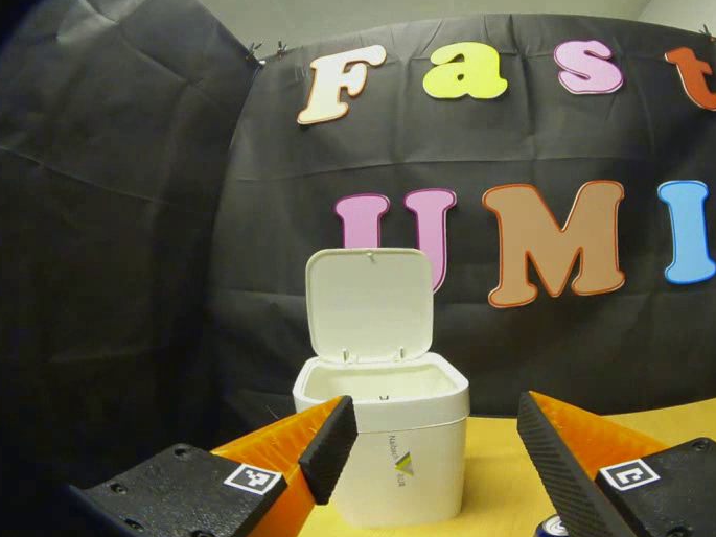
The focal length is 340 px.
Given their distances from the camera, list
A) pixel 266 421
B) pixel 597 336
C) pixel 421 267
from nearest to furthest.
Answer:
pixel 421 267
pixel 597 336
pixel 266 421

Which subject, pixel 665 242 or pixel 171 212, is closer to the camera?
pixel 665 242

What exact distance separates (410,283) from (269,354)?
60.7cm

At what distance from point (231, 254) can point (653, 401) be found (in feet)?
4.056

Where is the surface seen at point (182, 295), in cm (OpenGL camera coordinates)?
(-50.4, -9.4, -84.3)

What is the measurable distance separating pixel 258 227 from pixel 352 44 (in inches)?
29.13

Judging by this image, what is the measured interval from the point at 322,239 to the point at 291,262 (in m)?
0.118

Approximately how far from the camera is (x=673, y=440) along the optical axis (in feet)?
1.142

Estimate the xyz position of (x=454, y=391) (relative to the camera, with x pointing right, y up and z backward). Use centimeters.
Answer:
(9.7, -15.4, -32.6)

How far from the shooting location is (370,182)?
80.6 centimetres

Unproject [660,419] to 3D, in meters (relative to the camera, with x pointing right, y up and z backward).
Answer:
(0.639, -0.429, -0.435)

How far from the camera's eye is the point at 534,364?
0.656 m

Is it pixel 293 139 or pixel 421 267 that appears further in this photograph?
pixel 293 139

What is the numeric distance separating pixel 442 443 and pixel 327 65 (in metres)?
1.139

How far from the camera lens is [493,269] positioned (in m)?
0.676

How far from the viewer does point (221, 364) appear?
954 millimetres

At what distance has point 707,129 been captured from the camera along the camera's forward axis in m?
0.379

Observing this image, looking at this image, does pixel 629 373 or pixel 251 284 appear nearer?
pixel 629 373

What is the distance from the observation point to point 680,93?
1.318 ft

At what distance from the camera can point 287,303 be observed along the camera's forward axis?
2.962 ft

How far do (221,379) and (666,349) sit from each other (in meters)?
1.247

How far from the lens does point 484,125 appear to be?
2.241ft

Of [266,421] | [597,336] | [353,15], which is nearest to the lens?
[597,336]
